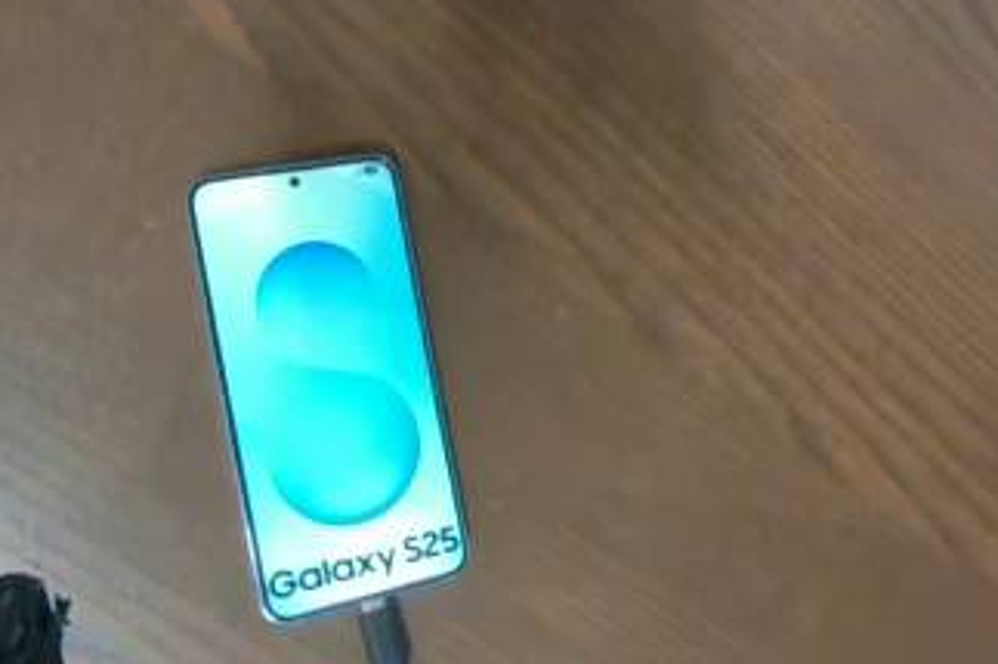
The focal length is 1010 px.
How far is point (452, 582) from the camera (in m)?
0.35
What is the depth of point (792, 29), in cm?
42.4
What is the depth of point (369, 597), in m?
0.33
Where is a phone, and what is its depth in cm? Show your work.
Location: (353, 501)
Edge pixels: (285, 168), (370, 598)
Apparent size = sqrt((370 - 285)^2 + (598 - 168)^2) = 438 px
Real size: about 14.5 cm
Distance from the camera = focal length * real size / apparent size = 1010 * 14.5 / 438 = 33.4 cm
